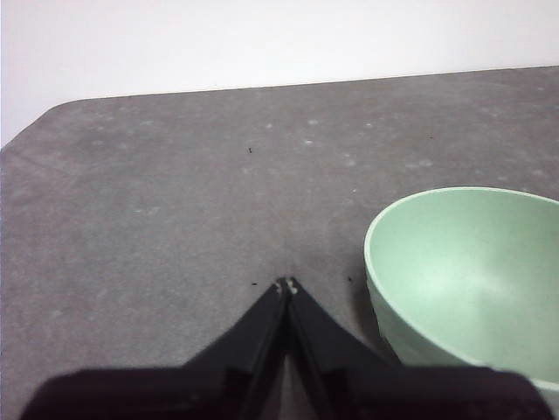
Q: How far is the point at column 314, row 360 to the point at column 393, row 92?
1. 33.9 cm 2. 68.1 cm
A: 2
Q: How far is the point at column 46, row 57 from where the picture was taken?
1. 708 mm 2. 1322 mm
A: 1
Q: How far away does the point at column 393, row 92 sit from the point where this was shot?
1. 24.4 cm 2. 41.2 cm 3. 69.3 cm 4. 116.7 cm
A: 3
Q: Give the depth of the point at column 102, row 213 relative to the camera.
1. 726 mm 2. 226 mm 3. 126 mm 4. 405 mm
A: 4
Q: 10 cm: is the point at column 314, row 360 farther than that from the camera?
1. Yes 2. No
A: 2
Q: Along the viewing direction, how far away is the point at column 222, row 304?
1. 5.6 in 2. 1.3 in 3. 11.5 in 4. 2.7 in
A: 3
